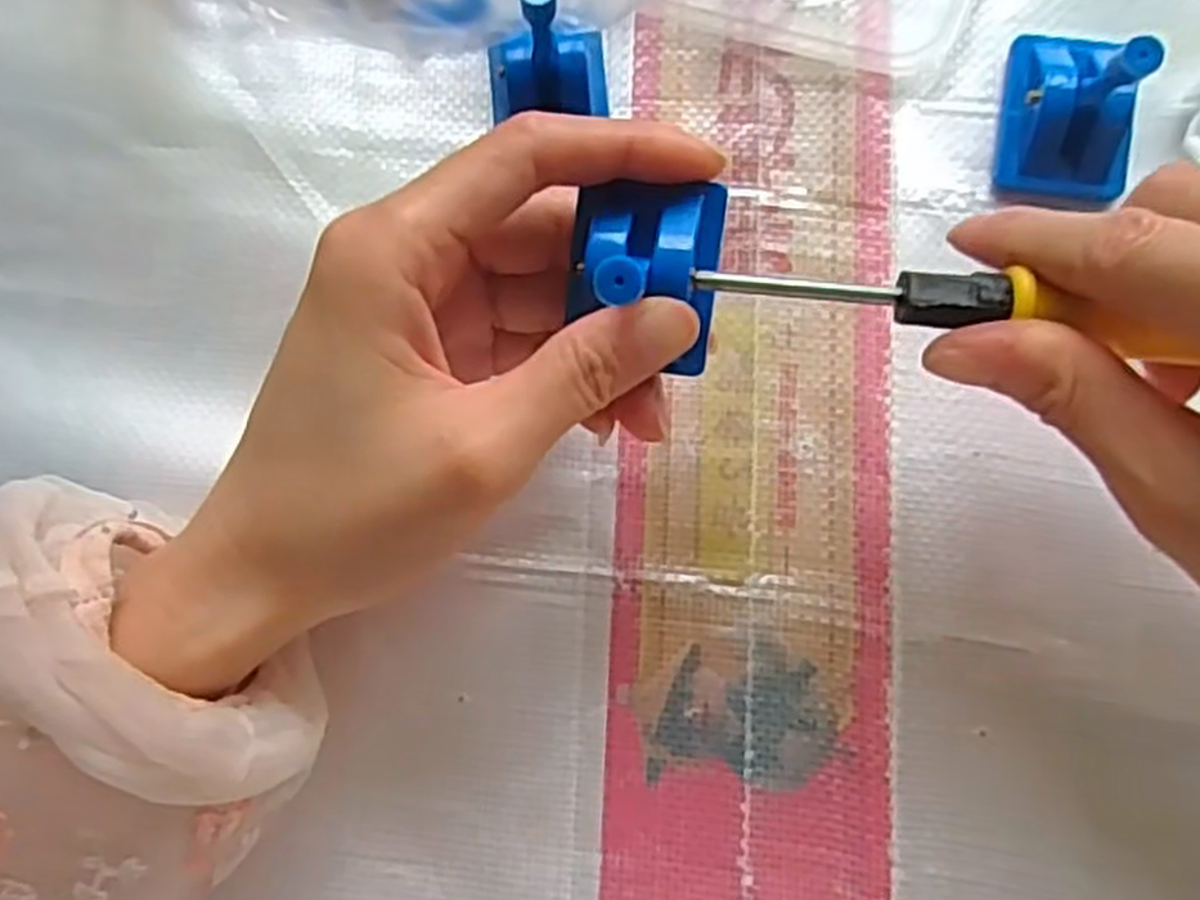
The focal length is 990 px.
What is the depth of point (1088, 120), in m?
0.254
